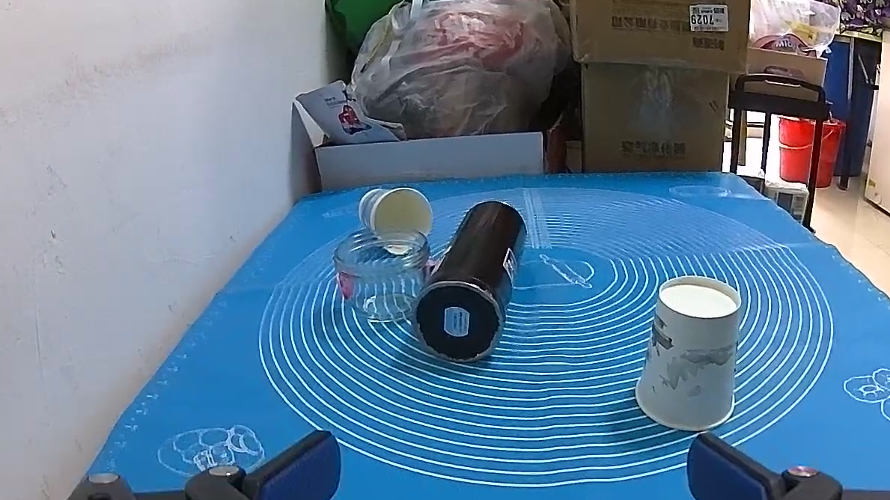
An arrow drawn on the photo from the black cylinder at [474, 289] to the white paper cup at [691, 356] points which way horizontally, right or left?
(A) left
(B) right
(B)
To spot the white paper cup at [691, 356] near the beginning of an edge-to-edge sweep of the photo, should the sweep begin at the left or right edge?
(A) right
(B) left
(A)
